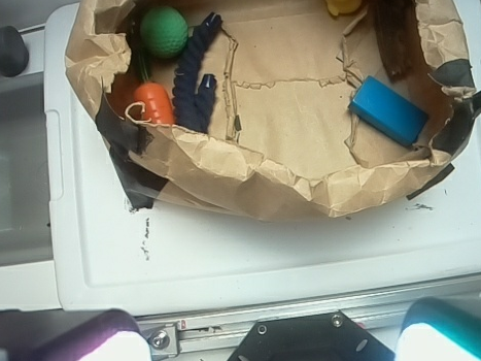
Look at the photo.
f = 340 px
If the blue block @ (394, 117) were shoved to the right across the picture, would it head toward the middle or the edge?
=> The edge.
Gust hitting the blue block @ (394, 117) on its outward-facing side: would it move right or left in the photo?
=> Left.
